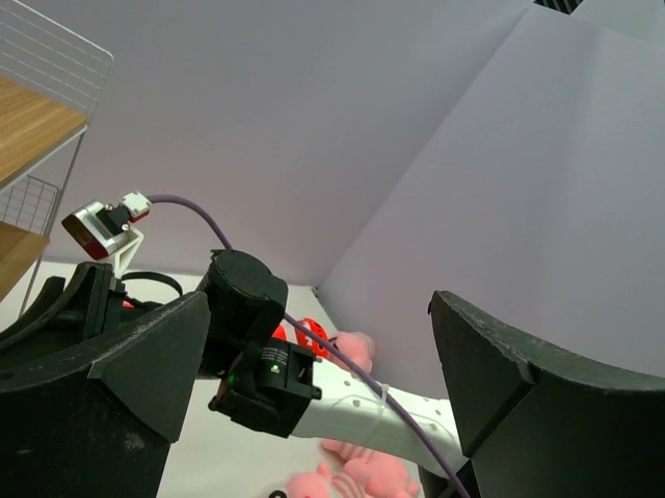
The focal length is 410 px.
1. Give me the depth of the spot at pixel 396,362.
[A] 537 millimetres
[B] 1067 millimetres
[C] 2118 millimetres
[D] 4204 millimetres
[B] 1067 millimetres
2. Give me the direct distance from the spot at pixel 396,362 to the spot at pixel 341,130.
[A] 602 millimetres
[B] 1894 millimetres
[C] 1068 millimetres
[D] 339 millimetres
[A] 602 millimetres
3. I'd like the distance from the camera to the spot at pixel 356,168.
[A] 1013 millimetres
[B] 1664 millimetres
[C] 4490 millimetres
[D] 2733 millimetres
[A] 1013 millimetres
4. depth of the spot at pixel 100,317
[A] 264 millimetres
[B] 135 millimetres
[A] 264 millimetres
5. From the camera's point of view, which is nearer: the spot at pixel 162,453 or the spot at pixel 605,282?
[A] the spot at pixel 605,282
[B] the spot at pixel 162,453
[B] the spot at pixel 162,453
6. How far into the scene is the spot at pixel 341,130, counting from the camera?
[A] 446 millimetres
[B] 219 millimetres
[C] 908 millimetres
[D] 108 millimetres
[C] 908 millimetres
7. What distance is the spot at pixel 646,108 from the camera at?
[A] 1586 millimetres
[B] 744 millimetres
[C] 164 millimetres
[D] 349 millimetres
[B] 744 millimetres
